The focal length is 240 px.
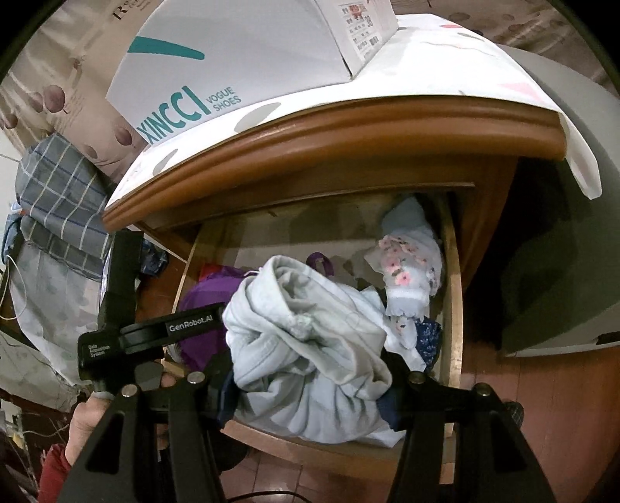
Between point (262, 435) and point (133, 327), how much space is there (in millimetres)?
115

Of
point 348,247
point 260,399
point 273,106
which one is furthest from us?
point 348,247

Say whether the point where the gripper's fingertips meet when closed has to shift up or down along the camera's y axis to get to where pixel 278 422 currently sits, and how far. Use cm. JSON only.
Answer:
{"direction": "down", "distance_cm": 2.9}

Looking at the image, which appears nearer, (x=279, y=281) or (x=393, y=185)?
(x=279, y=281)

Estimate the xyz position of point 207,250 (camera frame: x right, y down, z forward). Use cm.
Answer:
(-16.6, -2.7, 37.6)

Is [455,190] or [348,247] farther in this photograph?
[348,247]

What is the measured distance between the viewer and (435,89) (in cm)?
7.1

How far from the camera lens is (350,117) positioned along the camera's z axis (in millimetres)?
93

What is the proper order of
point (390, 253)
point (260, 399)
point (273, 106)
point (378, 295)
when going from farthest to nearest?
1. point (378, 295)
2. point (390, 253)
3. point (273, 106)
4. point (260, 399)

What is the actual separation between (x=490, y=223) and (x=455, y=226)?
1.81 inches

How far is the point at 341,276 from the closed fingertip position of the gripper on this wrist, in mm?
184

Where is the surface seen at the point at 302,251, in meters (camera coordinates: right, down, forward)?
(-0.006, -0.022, 0.348)

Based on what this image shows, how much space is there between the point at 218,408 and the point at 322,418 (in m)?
0.04

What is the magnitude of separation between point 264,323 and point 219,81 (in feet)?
0.53

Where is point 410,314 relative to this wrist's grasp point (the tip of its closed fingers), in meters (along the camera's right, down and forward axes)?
(0.084, 0.003, 0.050)

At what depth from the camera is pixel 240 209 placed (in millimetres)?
224

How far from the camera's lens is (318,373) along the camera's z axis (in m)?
0.08

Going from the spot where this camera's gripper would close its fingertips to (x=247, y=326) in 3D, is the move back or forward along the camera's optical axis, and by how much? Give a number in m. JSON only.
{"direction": "back", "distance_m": 0.042}

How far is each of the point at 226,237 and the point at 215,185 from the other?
0.29 meters

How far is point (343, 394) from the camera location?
79mm

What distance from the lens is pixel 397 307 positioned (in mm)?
185

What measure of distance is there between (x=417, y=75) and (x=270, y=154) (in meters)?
0.09

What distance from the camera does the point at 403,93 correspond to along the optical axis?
0.250 feet

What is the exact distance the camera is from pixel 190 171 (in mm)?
142

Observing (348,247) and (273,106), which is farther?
(348,247)

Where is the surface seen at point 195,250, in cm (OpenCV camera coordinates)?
(-17.7, -2.6, 35.2)

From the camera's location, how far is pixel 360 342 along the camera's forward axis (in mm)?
84
